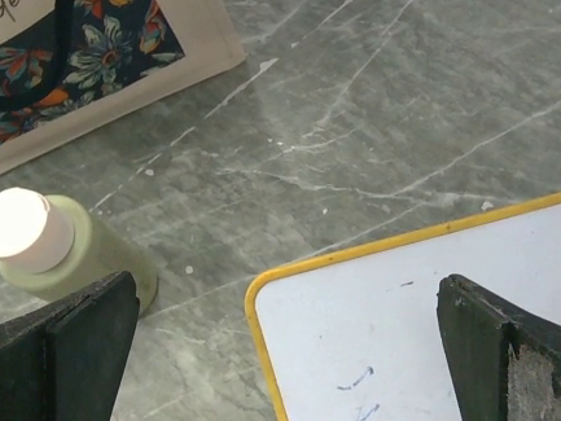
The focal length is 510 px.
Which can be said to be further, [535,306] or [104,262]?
[104,262]

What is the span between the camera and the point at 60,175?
1.711 feet

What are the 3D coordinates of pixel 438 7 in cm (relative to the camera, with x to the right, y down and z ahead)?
(16.6, -21.4, 52.9)

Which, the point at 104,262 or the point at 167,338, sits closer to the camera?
the point at 104,262

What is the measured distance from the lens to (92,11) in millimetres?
426

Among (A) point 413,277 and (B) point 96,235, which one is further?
(B) point 96,235

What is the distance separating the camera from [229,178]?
488mm

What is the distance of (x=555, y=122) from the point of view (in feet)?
1.493

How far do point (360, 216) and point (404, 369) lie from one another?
174mm

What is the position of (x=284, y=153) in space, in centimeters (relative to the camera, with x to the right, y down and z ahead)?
(0.4, -5.4, 48.9)

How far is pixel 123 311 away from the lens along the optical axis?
0.454ft

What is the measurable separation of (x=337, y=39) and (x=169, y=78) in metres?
0.181

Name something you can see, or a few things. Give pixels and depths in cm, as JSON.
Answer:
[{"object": "whiteboard", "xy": [400, 342], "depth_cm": 29.8}]

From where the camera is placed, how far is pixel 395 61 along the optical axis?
1.675 feet

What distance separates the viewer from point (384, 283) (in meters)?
0.292

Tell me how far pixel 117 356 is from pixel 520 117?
0.441 m

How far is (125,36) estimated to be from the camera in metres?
0.466

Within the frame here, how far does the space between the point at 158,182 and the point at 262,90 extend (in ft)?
0.457
